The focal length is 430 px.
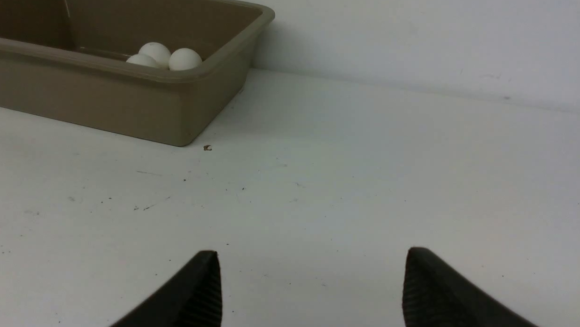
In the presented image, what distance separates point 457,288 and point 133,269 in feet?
0.86

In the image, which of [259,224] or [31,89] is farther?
[31,89]

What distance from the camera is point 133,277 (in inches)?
11.69

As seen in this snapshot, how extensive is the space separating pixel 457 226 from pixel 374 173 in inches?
3.61

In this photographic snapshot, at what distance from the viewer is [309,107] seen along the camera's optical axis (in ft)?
1.69

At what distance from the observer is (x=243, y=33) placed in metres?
0.44

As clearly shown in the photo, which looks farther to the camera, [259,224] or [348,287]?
[259,224]

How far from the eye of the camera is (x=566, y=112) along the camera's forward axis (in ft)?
1.80

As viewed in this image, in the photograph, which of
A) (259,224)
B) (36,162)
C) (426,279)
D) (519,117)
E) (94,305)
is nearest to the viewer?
(426,279)

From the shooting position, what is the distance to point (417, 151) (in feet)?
1.48

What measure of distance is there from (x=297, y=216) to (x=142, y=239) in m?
0.12

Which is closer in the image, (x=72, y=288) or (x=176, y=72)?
(x=72, y=288)

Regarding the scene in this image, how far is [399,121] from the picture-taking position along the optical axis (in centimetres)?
50.1

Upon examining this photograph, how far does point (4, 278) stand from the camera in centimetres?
28.9

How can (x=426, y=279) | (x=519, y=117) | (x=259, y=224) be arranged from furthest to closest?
(x=519, y=117), (x=259, y=224), (x=426, y=279)

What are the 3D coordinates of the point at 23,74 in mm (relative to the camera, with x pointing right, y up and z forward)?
(-249, 83, 407)

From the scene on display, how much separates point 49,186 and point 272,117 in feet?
0.76

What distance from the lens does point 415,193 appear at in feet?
1.29

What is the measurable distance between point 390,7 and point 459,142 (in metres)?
0.19

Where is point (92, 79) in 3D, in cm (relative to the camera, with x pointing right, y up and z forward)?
(-17.5, 7.5, 38.5)

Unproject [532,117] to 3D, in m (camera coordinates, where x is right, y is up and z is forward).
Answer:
(0.304, 0.057, 0.531)

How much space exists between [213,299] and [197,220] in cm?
24.5

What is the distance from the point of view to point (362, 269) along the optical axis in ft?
1.03
